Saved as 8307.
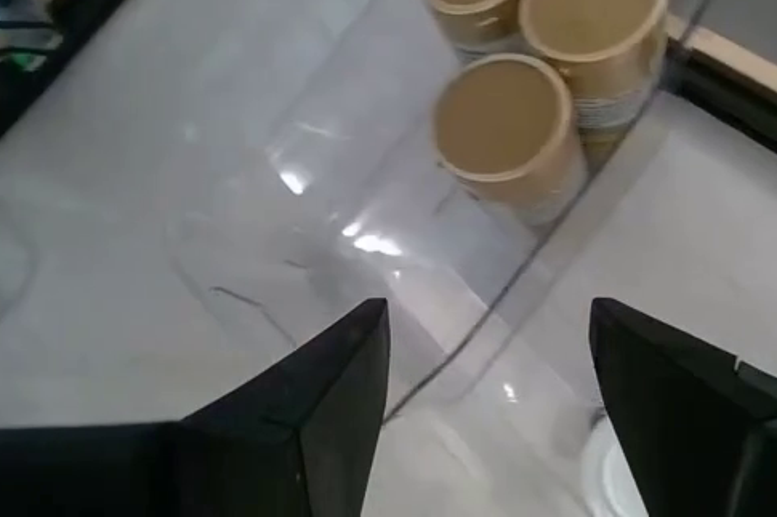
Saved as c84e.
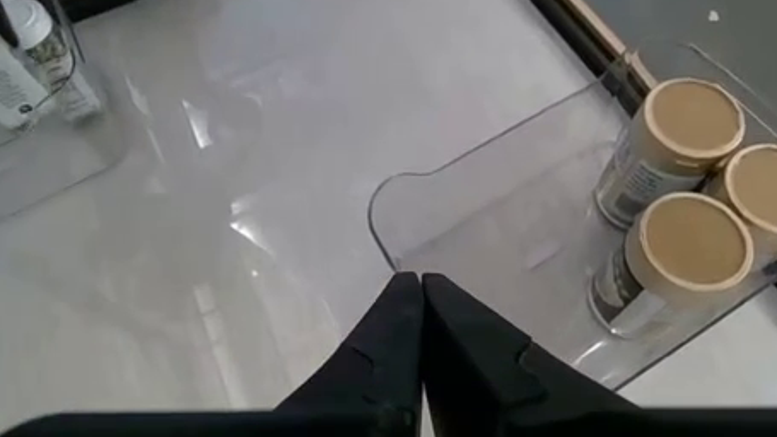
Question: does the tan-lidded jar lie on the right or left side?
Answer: right

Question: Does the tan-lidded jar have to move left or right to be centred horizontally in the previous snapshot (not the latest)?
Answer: left

